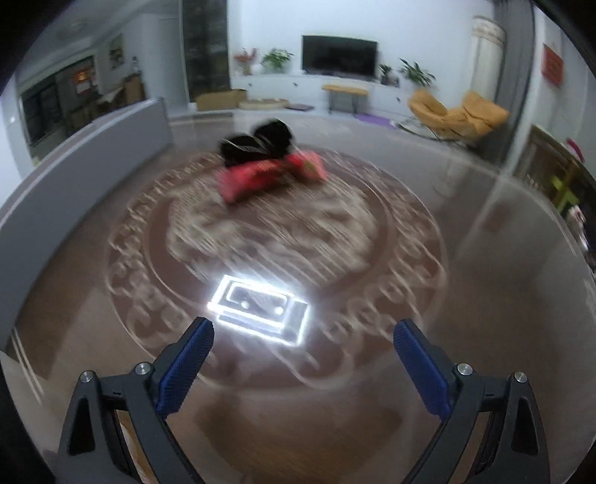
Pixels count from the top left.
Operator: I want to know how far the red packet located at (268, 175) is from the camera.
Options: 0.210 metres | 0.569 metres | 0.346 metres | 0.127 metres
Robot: 0.210 metres
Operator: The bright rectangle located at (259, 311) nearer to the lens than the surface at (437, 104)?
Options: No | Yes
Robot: Yes
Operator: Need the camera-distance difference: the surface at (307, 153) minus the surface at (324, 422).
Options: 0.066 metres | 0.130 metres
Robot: 0.130 metres
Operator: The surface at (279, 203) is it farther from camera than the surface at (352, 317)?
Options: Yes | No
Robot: Yes
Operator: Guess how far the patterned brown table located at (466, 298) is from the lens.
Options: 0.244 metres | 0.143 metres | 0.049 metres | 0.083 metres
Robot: 0.143 metres
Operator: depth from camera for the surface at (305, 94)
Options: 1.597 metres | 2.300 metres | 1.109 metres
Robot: 2.300 metres
